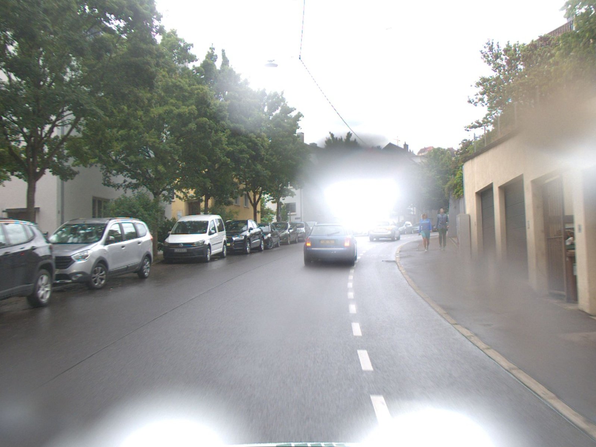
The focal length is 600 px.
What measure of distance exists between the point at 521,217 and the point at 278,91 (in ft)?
98.2

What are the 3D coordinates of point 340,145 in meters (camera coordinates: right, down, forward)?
(4.53, -7.92, 64.09)

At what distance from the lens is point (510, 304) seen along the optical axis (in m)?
10.8

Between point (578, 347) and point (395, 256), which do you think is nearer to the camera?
point (578, 347)

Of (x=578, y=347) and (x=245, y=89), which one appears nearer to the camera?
(x=578, y=347)

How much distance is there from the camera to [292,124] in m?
42.0

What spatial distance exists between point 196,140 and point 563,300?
17733 mm

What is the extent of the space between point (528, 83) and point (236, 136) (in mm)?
18140

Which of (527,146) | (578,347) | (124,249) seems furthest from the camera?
(124,249)

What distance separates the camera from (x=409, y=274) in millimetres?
17236

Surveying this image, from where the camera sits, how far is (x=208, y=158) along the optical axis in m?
29.1

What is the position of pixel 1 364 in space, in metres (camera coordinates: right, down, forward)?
(-3.22, 1.45, 6.51)

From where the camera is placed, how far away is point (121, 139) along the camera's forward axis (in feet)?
77.6

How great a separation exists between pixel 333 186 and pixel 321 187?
5.49 feet

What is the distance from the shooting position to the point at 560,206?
11664 millimetres

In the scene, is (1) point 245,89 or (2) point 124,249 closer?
(2) point 124,249

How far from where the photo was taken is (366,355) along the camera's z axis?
7071mm

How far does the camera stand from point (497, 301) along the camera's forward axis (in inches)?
444

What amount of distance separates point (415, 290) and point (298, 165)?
28.0m

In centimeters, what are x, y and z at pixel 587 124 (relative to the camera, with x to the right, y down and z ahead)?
(462, -150, 963)

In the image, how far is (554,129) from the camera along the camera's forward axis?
11140mm

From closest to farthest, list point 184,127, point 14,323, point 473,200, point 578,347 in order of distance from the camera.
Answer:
point 578,347 < point 14,323 < point 473,200 < point 184,127

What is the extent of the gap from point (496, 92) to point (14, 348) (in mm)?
38794
